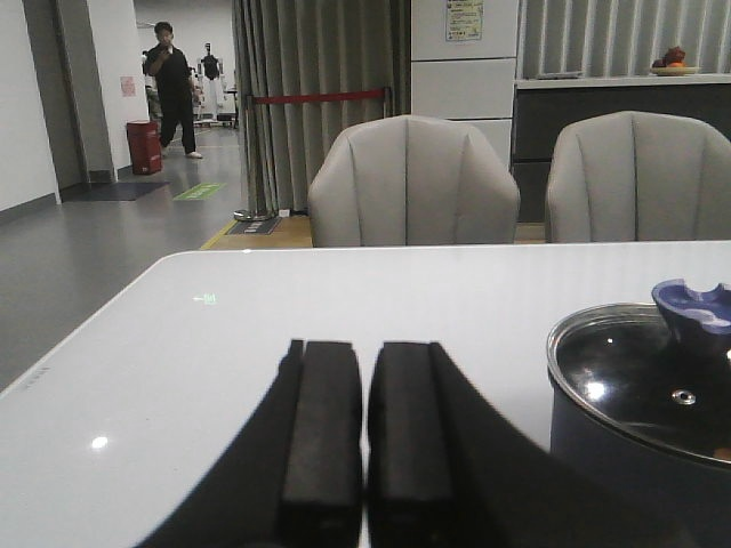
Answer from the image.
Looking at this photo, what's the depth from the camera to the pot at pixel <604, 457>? About 29.8 centimeters.
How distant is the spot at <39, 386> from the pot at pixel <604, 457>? About 46.3 centimeters.
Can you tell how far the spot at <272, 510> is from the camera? About 6.5 centimeters.
